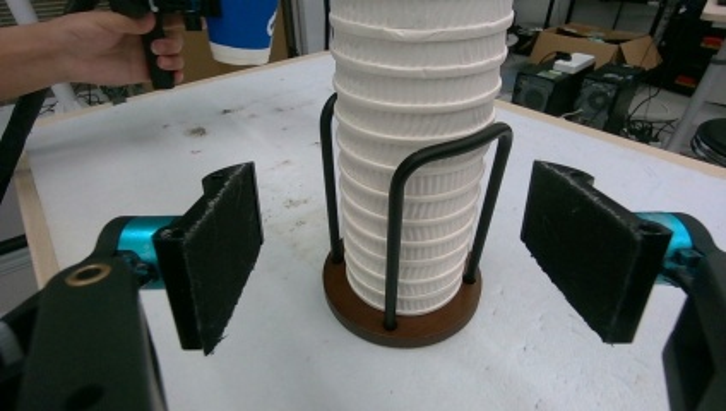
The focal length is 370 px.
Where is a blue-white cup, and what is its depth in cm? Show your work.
Pixel: (240, 29)
Edge pixels: (209, 32), (273, 32)
Size in the image = 273 − 209 = 64 px
Real size ≈ 6.0 cm
Depth = focal length × real size / size in the image = 370 × 6.0 / 64 = 34.7 cm
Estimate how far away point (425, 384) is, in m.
0.201
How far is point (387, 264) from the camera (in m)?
0.185
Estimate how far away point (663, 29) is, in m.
2.496
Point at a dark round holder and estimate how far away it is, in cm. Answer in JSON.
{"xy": [391, 329], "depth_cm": 21.5}
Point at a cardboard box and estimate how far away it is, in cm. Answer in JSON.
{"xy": [615, 47], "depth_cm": 207.4}
